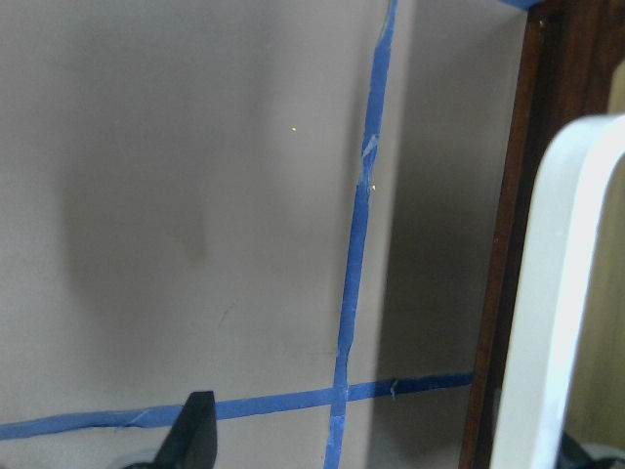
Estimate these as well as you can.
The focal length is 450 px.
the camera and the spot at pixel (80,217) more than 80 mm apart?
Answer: Yes
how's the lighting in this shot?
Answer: Dim and uneven, with soft shadows
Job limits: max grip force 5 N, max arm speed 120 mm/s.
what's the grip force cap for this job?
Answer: 5 N
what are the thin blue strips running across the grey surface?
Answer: They're strips of blue tape.
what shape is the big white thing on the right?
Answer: It's a long, narrow bar with a rounded top end.
